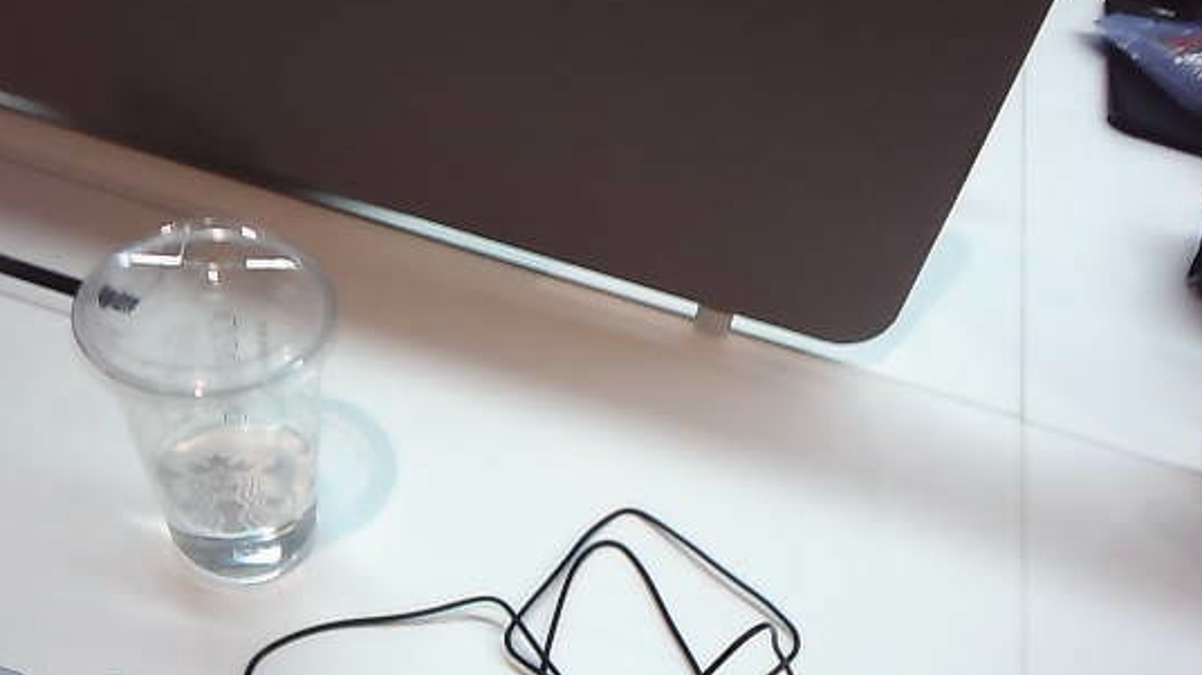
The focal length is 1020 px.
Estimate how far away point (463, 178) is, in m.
0.608
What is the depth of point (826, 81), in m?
0.490
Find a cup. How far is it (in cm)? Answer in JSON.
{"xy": [205, 317], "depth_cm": 39.3}
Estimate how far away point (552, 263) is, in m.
0.675
